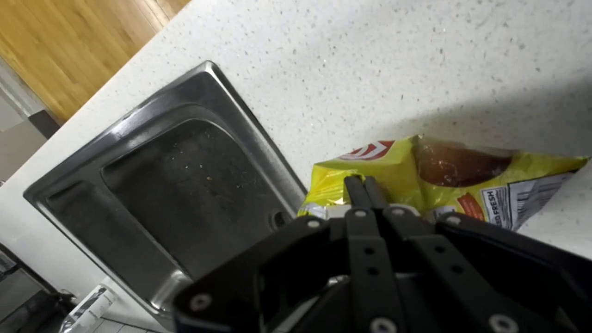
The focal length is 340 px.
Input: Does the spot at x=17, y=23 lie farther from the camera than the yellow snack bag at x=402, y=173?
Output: Yes.
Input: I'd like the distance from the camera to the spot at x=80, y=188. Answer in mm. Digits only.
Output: 727
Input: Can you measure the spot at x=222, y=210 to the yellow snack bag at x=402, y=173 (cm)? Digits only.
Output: 31.0
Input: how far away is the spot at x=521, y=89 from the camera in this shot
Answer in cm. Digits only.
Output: 19.7
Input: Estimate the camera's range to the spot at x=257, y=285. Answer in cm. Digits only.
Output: 9.4
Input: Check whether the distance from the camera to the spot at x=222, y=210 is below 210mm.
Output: No.
